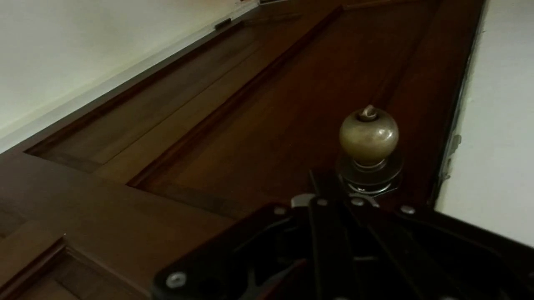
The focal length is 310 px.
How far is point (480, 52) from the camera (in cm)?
39.9
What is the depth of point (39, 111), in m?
0.811
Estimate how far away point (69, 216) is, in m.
0.412
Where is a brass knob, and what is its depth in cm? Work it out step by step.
Pixel: (369, 129)
Endpoints: (348, 154), (390, 116)
Size in the image = sqrt((390 - 348)**2 + (154 - 116)**2) = 57 px
True size ~ 5.0 cm
Distance = focal length * true size / size in the image = 310 * 5.0 / 57 = 27.2 cm
